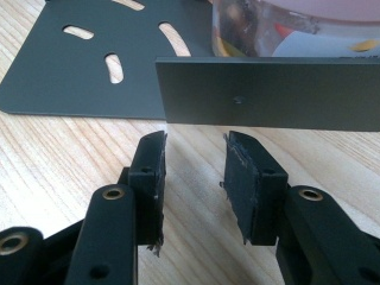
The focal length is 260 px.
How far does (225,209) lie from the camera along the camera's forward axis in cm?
10.7

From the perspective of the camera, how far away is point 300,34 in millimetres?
87

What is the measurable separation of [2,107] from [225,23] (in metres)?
0.126

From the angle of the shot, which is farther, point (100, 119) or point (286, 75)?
point (100, 119)

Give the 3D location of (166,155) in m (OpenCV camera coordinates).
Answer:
(-0.011, 0.006, 0.120)

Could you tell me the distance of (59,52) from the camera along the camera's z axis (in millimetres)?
155

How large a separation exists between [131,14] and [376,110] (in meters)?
0.149

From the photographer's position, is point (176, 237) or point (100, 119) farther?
point (100, 119)

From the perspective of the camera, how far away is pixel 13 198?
11.1cm

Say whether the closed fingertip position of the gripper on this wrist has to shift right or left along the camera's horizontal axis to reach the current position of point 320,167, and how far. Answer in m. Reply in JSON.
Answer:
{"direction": "right", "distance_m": 0.055}

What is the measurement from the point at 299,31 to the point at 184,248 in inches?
3.42

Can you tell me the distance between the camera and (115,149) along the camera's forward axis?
12.2cm

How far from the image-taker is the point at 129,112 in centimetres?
13.1

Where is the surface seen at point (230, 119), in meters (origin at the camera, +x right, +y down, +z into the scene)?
(0.018, -0.011, 0.120)

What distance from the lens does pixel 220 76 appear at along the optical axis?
9.6 centimetres

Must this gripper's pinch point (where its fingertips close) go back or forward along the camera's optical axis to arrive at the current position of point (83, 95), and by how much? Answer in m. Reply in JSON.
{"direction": "forward", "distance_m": 0.024}

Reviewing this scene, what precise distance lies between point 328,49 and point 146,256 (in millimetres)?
98

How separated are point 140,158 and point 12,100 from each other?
107mm

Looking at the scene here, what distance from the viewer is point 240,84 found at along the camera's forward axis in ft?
0.326

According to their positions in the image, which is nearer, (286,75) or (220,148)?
(286,75)

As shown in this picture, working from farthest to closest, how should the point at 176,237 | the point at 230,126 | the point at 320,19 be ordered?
the point at 230,126
the point at 176,237
the point at 320,19

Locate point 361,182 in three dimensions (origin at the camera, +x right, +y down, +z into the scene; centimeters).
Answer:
(7.0, 1.6, 11.1)

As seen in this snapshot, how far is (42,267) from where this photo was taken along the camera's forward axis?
2.19 inches

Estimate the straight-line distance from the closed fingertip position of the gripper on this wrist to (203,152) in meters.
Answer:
0.009

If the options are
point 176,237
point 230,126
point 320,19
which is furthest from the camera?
point 230,126

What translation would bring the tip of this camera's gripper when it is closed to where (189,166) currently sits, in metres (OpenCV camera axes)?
(-0.001, 0.004, 0.003)

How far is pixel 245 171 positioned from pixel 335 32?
2.05 inches
